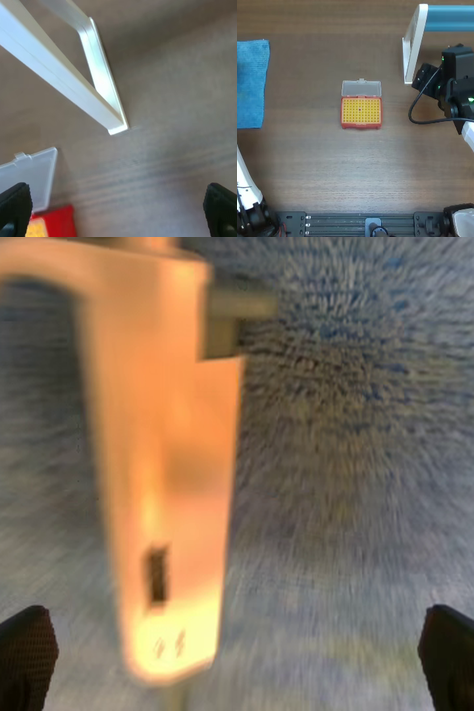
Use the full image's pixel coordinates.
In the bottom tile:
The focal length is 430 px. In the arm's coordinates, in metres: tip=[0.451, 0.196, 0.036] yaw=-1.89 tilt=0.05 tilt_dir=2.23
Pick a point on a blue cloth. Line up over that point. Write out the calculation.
Blue cloth: at (446, 435)
Where the gripper would land: (241, 521)
Offset right in the picture ≈ 0.055 m
Offset up in the picture ≈ 0.032 m
Picture right, in the arm's axes = (cos(yaw), sin(yaw)) = (cos(-1.89), sin(-1.89)) = (-0.314, -0.949)
Picture up, in the arm's axes = (-sin(yaw), cos(yaw)) = (0.949, -0.314)
Move = offset right × picture right + offset up × picture up = 0.055 × (-0.314, -0.949) + 0.032 × (0.949, -0.314) = (0.013, -0.062) m
New position = tip + move = (0.451, 0.196) + (0.013, -0.062) = (0.464, 0.134) m
Length of the move = √(0.013² + (-0.062)²) = 0.063 m
Lined up before the move (within 0.02 m)? 0.063 ≥ 0.02, so no
